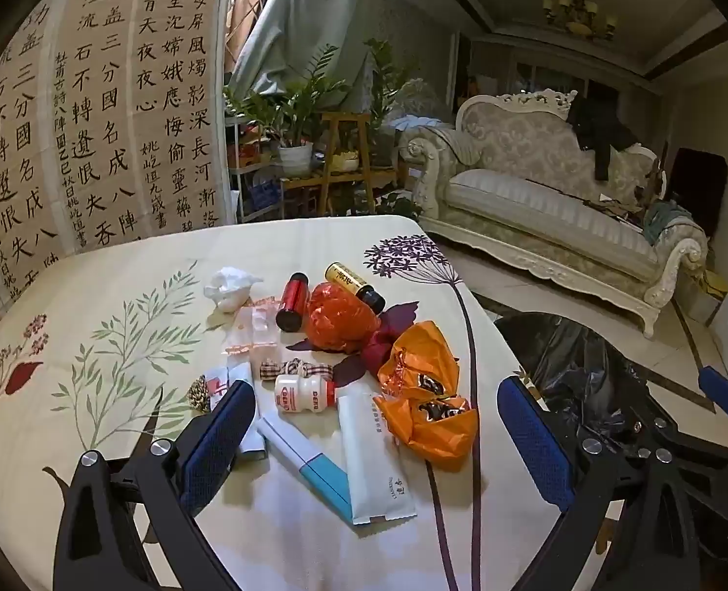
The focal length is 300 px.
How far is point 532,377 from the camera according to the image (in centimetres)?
39.4

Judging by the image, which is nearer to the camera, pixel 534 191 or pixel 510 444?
pixel 510 444

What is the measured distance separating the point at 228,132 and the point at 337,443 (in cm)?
137.9

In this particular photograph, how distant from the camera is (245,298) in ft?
0.906

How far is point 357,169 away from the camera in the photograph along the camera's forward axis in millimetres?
1256

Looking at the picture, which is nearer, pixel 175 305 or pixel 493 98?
pixel 175 305

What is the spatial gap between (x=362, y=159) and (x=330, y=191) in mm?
216

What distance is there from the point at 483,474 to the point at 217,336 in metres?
0.240

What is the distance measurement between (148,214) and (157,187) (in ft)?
0.303

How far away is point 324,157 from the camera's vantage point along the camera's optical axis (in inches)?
47.00

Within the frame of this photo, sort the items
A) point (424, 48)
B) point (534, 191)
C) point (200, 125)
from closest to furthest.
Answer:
point (200, 125), point (534, 191), point (424, 48)

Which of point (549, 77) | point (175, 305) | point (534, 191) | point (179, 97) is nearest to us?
point (175, 305)

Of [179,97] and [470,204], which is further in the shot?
[470,204]

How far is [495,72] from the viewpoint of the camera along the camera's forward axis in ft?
12.733

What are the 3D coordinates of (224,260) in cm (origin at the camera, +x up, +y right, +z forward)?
(4.6, -18.0, 35.5)

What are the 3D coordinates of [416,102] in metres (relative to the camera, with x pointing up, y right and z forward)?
(2.280, 0.594, 2.955)

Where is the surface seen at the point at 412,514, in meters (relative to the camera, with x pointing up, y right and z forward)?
(-0.124, 0.026, 0.135)

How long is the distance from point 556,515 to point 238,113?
4.068 ft

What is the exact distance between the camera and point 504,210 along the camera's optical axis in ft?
4.449

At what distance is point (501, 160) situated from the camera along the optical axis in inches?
69.07

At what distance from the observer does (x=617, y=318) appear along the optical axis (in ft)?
4.083

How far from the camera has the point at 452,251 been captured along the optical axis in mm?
1708

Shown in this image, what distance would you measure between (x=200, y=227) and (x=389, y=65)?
107.5cm
